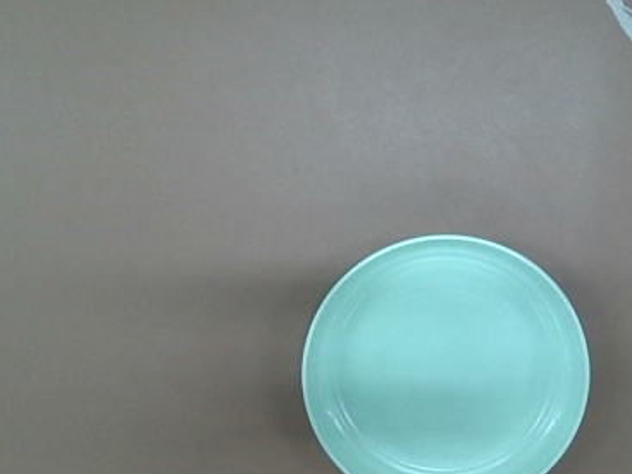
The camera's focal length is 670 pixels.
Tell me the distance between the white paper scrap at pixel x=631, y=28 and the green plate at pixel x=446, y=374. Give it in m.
0.27 meters
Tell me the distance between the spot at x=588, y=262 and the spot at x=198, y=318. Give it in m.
0.28 meters
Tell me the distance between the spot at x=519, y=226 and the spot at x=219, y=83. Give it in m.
0.23 meters
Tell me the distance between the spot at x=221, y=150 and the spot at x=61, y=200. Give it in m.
0.12 meters
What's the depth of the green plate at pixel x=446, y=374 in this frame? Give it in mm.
464 millimeters
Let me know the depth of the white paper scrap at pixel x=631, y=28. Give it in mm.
438 millimeters
